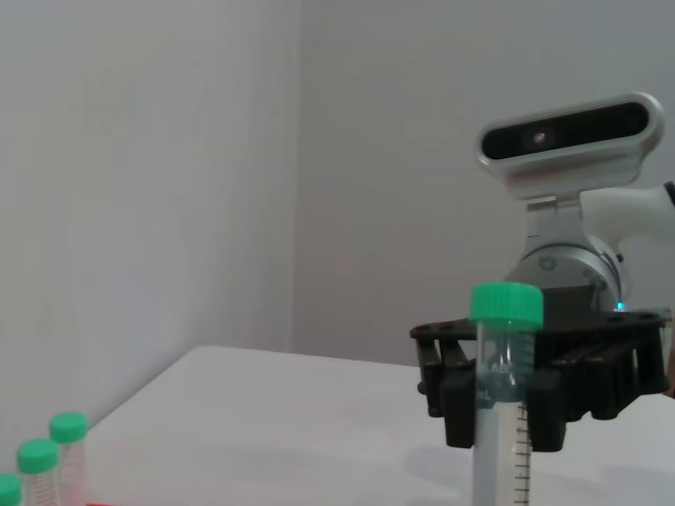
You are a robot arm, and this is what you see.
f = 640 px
[INFO] point (538, 57) or point (220, 217) farther away: Point (538, 57).
[INFO] sensor-to-point (412, 43) distance: 106.4cm.
[INFO] nearer item, point (350, 270) vs point (32, 466): Point (32, 466).
[INFO] point (288, 119) distance from lens: 107.0cm.
[INFO] sensor-to-point (299, 141) distance: 113.8cm.
[INFO] d(point (299, 141), point (288, 119)): 7.4cm.
[INFO] dist point (220, 217) to point (412, 43): 46.4cm.
